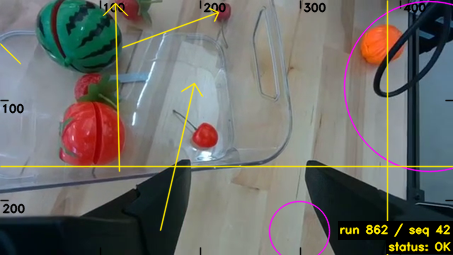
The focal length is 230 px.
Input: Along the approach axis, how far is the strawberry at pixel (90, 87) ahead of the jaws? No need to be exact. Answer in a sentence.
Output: Only counting the approach direction, the strawberry at pixel (90, 87) is forward of the fingertip plane by 10 centimeters.
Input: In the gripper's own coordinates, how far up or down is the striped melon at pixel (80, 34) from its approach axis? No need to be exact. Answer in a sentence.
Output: In the tool frame, the up-or-down offset from the tool line to the striped melon at pixel (80, 34) is 6 centimeters up.
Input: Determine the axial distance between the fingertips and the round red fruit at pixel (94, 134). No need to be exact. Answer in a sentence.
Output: For the fingertips to be even with the round red fruit at pixel (94, 134), the arm must advance 6 centimeters.
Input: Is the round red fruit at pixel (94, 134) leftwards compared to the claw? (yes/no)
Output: yes
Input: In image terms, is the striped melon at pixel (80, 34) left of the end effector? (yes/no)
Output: yes
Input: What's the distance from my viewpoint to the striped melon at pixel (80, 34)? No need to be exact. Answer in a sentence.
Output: The distance from the camera to the striped melon at pixel (80, 34) comes out to 18 centimeters.
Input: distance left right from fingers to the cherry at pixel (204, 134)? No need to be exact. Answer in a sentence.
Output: The arm's lateral step to align the jaws with the cherry at pixel (204, 134) is 3 centimeters left.
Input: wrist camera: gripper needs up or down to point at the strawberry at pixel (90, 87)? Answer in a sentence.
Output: For the fingers to point right at the strawberry at pixel (90, 87), the wrist-cam view says move up.
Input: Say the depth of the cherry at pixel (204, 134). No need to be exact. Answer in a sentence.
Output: The camera sees the cherry at pixel (204, 134) at a depth of 22 centimeters.
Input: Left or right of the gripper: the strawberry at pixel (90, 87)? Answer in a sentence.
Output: To grasp the strawberry at pixel (90, 87), the jaws have to slide left.
